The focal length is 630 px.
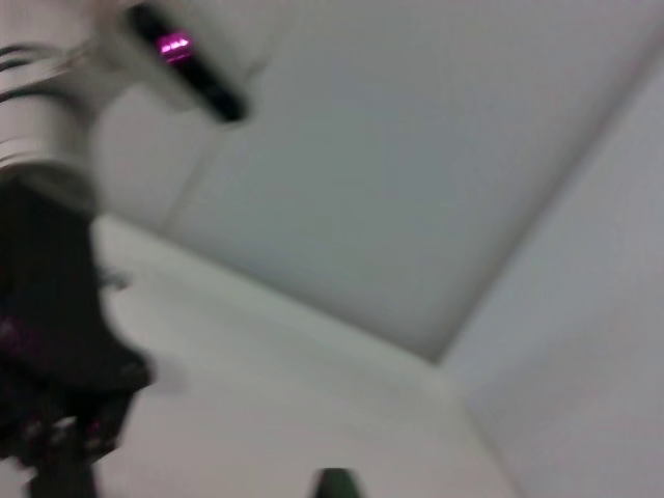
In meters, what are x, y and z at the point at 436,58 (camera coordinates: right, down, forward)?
(0.100, -0.198, 0.650)

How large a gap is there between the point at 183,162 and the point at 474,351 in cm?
39.7

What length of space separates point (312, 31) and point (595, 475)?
480 mm

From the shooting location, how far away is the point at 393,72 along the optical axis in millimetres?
647

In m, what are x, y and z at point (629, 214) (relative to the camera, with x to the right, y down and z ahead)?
(0.290, -0.037, 0.633)

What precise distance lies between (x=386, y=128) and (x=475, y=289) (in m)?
0.24

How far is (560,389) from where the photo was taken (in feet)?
2.02

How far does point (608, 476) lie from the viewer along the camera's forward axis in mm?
535

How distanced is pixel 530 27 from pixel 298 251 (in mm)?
341

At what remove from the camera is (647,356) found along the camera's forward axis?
0.55 metres

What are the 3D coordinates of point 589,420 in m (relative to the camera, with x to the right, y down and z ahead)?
(0.227, 0.154, 0.575)

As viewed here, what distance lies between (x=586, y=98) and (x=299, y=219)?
349 millimetres

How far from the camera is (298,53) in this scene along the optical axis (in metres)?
0.62

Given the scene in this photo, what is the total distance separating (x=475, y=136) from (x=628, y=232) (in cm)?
18.7

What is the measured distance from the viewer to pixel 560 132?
72.1cm

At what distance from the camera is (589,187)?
693mm

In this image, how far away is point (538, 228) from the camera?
0.74 meters

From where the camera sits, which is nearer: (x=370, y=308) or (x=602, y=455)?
(x=602, y=455)

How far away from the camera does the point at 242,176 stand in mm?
663
